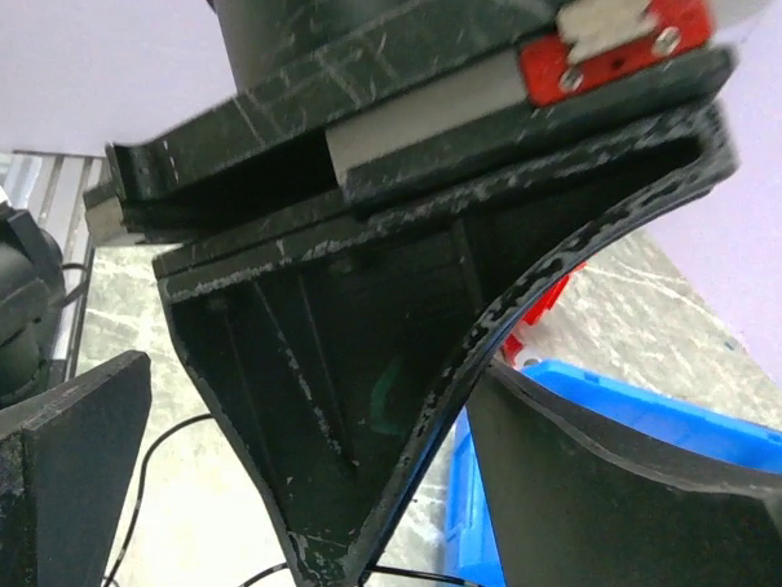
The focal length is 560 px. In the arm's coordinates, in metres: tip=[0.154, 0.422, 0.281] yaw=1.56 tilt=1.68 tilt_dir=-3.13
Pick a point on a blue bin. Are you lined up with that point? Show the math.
Blue bin: pixel (732, 440)
Going straight down, the gripper lands at: (303, 365)
Offset right in the image: about 0.335 m
Offset up in the image: about 0.122 m, after correcting for the viewing angle (in raw pixels, the point is below the landing spot)
Image right, in the arm's axes = (cos(yaw), sin(yaw)) = (cos(1.56), sin(1.56)) = (0.011, 1.000)
Image up, in the arm's axes = (-sin(yaw), cos(yaw)) = (-1.000, 0.011)
Move = offset right * image right + offset up * image up = 0.335 * (0.011, 1.000) + 0.122 * (-1.000, 0.011) = (-0.118, 0.336) m
New position = tip + move = (0.154, 0.422) + (-0.118, 0.336) = (0.036, 0.758) m
Distance to move = sqrt((-0.118)^2 + 0.336^2) = 0.356 m
Lined up (within 0.02 m)? 0.356 >= 0.02, so no
